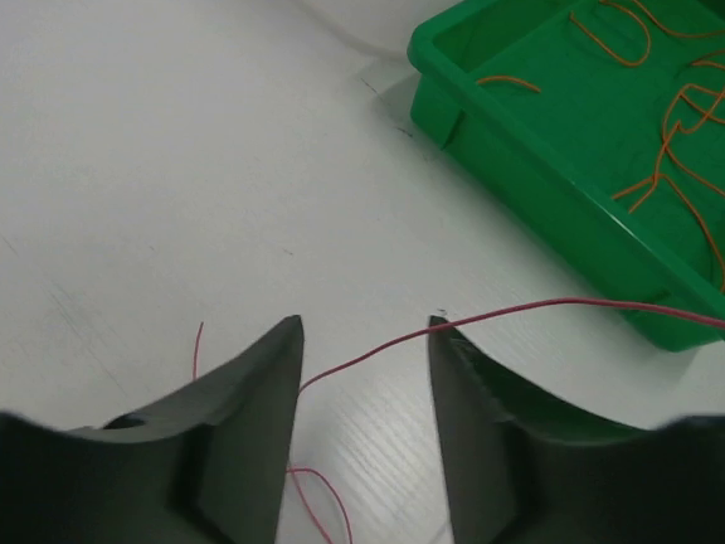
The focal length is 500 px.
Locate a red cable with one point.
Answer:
[567,300]

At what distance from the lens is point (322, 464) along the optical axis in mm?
226

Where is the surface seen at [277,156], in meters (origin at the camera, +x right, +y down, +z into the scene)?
(-0.051, -0.069, 0.296)

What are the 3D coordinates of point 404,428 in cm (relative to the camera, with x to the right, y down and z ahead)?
(2.1, 7.6, 24.0)

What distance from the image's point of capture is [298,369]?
148 mm

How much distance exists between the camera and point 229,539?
7.8 cm

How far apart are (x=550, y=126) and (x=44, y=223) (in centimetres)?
32.0

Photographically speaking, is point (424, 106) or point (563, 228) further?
point (424, 106)

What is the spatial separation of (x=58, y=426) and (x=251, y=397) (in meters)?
0.172

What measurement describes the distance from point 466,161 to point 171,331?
0.199 m

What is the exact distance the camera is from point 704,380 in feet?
0.931

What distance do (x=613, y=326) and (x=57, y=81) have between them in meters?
0.359

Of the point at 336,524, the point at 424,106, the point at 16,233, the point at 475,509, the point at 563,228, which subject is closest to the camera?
the point at 475,509

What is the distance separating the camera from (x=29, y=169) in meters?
0.262

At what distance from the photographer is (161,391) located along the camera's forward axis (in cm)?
22.7

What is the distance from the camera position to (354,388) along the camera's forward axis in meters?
0.244

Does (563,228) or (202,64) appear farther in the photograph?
(202,64)

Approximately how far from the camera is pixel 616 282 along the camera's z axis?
27.7 centimetres
